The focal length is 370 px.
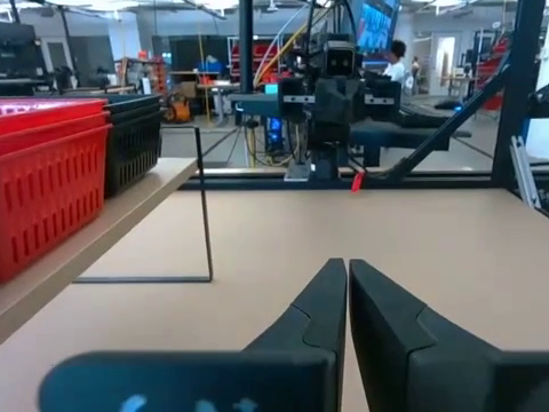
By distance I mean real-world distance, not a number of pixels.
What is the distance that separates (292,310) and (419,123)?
0.71 m

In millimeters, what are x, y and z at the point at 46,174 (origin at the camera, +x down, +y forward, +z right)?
(-18, 223, -128)

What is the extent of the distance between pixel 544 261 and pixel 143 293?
39.3 cm

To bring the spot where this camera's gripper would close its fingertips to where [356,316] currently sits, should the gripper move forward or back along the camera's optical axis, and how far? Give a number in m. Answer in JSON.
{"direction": "back", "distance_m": 0.021}

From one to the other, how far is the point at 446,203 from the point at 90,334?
421mm

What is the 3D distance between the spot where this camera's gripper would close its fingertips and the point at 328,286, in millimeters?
26

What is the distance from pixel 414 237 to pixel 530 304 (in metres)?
0.13

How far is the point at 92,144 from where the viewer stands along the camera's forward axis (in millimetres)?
265

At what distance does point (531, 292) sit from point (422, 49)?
9.447 ft

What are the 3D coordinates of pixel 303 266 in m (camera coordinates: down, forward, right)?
(0.061, 0.372, 0.030)

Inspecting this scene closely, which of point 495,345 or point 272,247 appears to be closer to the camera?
point 495,345

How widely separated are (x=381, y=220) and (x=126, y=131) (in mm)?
291

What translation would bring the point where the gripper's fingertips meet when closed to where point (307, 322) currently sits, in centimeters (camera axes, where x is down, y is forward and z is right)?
(0.1, -4.1, -1.6)

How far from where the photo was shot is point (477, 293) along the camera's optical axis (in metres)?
0.31

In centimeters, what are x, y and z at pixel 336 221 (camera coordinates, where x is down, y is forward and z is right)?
(1.9, 44.7, 7.7)

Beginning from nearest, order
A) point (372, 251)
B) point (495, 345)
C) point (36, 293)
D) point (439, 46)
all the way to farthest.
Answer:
point (36, 293) < point (495, 345) < point (372, 251) < point (439, 46)

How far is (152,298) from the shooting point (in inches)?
13.68

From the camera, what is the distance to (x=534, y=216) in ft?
1.38

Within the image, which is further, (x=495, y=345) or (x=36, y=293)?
(x=495, y=345)

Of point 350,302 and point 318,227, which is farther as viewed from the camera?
point 318,227

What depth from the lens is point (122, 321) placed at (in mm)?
325

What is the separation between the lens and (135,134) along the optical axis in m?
0.33

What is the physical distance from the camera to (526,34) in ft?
1.87

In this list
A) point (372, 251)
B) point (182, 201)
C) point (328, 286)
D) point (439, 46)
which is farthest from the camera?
point (439, 46)

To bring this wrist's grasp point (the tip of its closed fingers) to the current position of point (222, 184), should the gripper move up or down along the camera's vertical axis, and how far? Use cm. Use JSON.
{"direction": "up", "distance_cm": 5.2}

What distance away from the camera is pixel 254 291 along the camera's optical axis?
34.4cm

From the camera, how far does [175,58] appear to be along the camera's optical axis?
329.8cm
